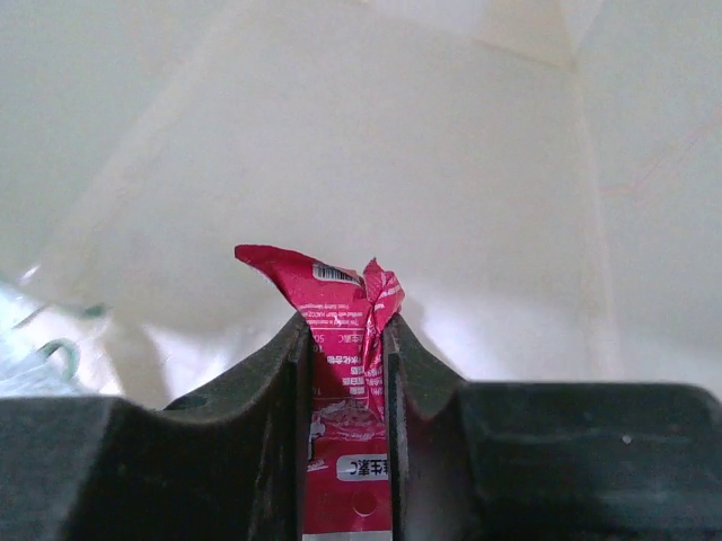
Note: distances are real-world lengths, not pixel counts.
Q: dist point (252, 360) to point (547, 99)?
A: Approx. 24.6cm.
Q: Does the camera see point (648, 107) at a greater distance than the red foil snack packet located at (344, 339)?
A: Yes.
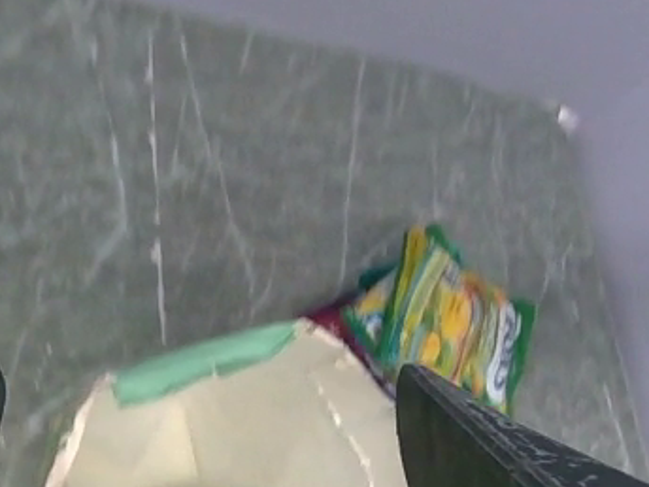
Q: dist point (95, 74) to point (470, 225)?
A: Approx. 46.3cm.
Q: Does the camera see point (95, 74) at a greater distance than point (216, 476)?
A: Yes.
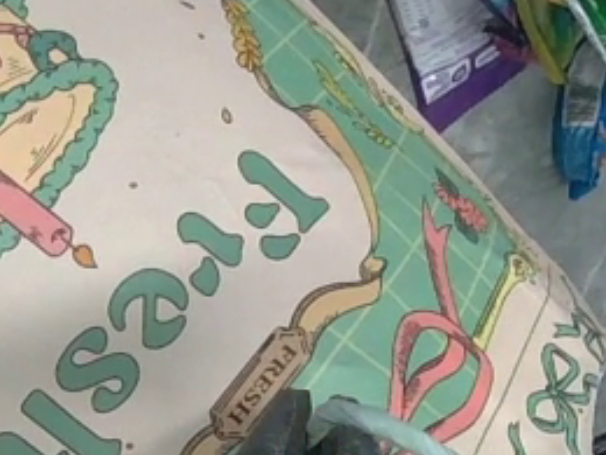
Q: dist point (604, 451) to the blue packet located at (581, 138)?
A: Approx. 23.7cm.
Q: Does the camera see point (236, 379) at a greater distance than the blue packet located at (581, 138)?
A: No.
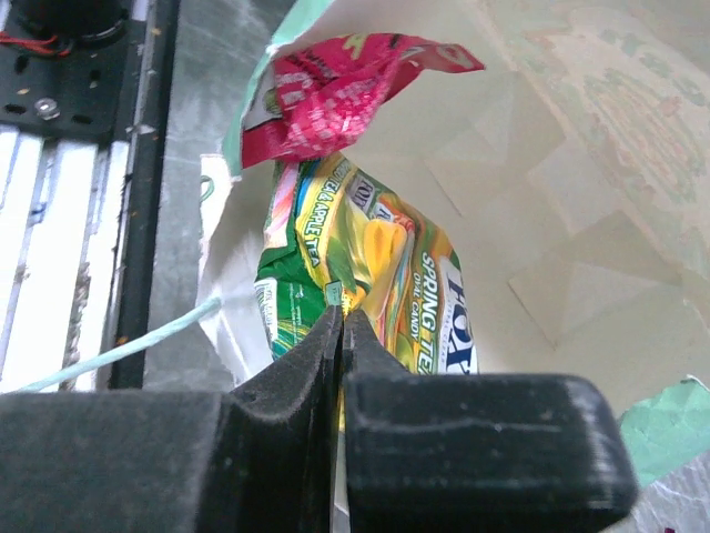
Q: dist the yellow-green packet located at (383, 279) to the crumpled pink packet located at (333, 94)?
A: Approx. 7.2cm.
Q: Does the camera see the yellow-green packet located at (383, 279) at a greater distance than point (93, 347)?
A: No.
